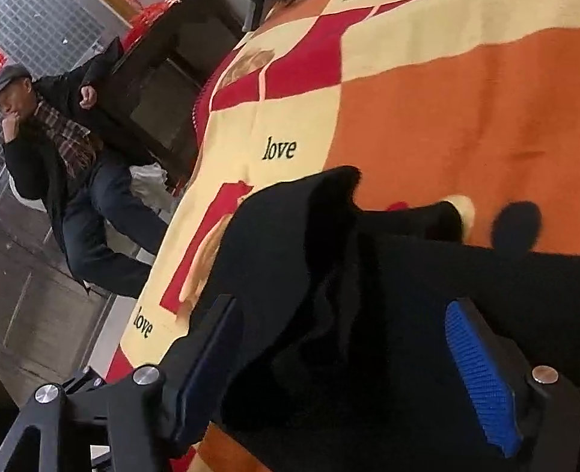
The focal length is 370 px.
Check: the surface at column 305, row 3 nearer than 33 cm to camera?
No.

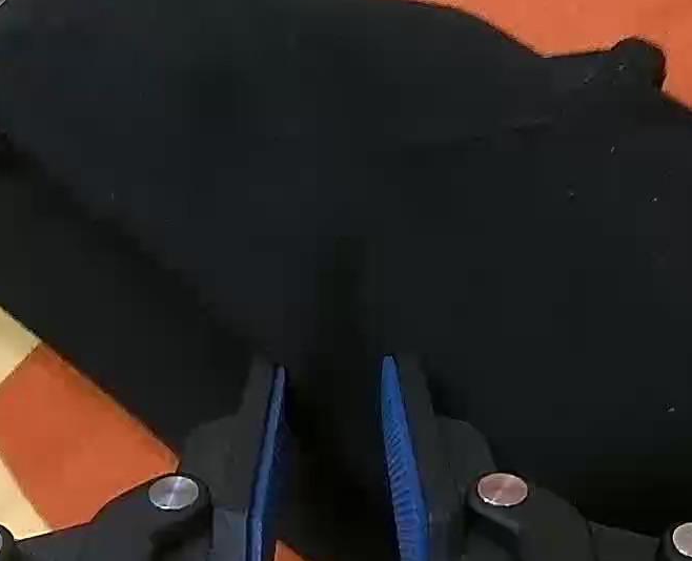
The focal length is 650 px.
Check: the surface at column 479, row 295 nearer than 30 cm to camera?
Yes.

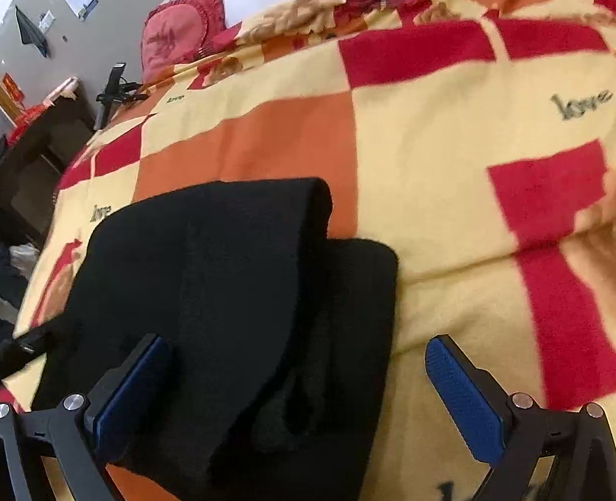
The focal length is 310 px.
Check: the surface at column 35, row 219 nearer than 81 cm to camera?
No.

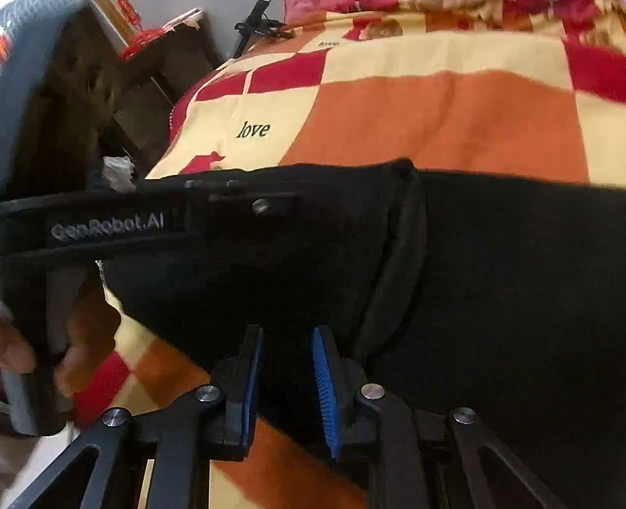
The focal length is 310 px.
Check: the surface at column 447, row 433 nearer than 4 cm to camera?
No.

